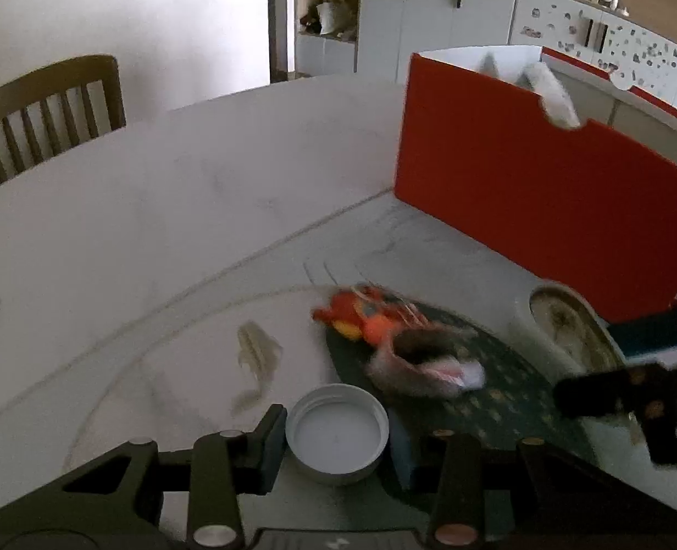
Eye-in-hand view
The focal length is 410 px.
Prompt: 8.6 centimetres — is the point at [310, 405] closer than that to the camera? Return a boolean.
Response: False

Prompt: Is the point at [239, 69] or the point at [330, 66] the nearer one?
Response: The point at [239, 69]

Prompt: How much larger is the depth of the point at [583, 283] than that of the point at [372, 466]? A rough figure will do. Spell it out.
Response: Nine centimetres

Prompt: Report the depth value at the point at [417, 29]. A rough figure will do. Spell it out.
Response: One hundred ninety-eight centimetres

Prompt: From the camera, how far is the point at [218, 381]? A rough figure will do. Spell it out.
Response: Eighteen centimetres

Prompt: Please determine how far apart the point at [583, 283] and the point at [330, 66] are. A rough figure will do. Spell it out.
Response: Two hundred eighty-one centimetres

